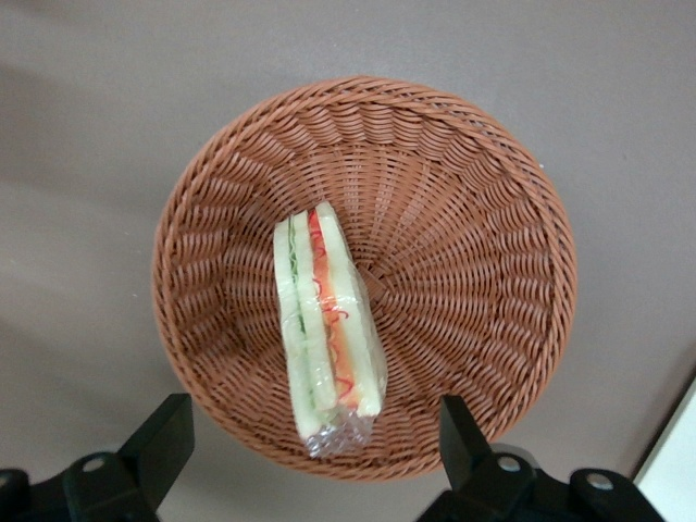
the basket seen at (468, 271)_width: 28.6 cm
